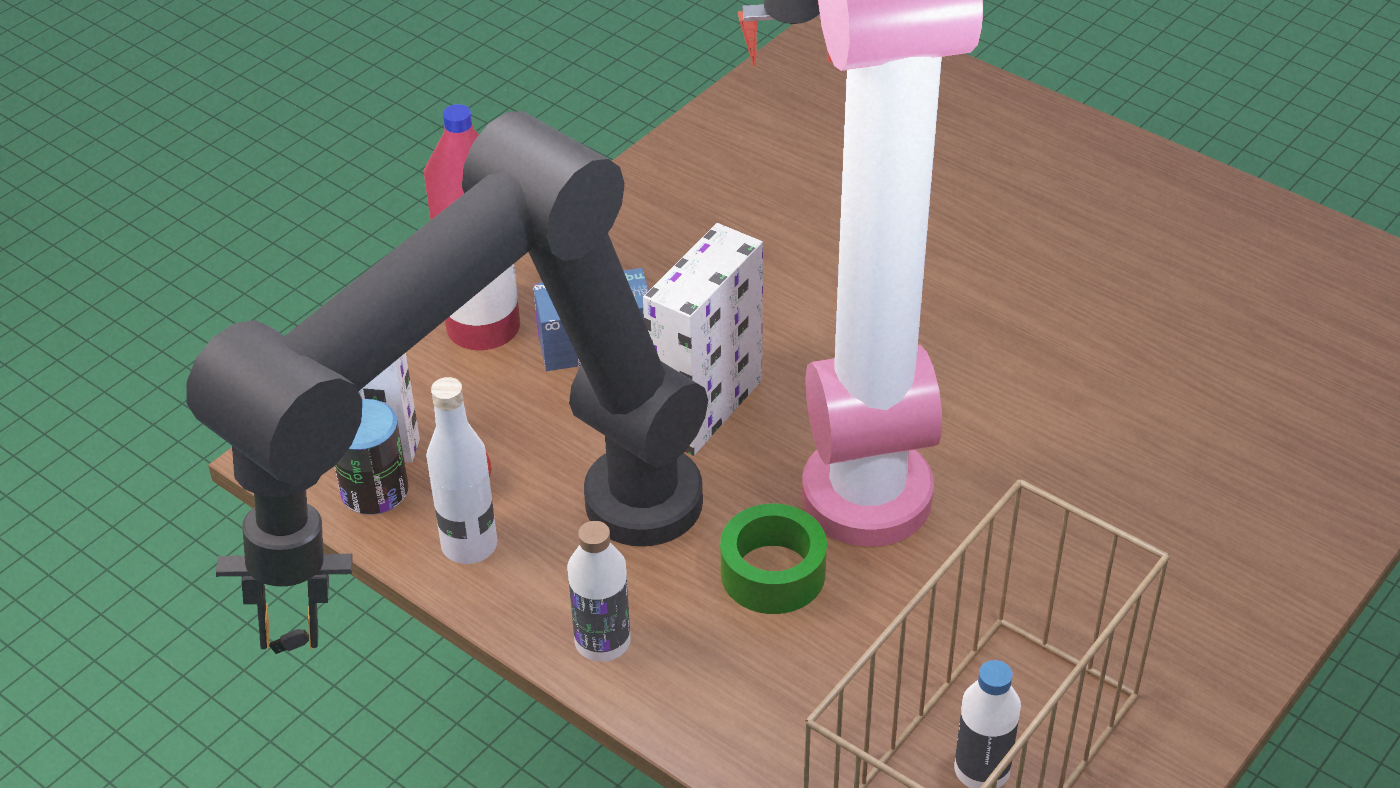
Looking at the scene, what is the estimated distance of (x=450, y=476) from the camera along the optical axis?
2.023 metres

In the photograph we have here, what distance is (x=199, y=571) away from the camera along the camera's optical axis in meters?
2.924

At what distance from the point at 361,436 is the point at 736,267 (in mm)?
432

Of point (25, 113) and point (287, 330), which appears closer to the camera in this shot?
point (287, 330)

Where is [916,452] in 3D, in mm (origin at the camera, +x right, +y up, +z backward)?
(234, -63, -2174)

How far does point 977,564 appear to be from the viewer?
210.6 centimetres

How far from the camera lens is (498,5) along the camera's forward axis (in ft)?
12.959

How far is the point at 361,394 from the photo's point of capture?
2.156 meters

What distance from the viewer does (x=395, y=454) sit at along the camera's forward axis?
6.984 feet

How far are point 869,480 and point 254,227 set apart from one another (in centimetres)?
172.1

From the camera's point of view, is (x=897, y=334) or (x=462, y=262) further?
(x=897, y=334)

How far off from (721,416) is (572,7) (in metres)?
1.887

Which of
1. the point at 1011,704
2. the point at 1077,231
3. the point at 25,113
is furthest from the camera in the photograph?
the point at 25,113

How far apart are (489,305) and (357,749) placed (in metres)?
0.733

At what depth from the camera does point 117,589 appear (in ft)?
9.522

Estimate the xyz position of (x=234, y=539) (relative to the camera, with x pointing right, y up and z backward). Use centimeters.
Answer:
(-68.8, -21.5, -296.7)

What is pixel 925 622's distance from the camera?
6.733ft
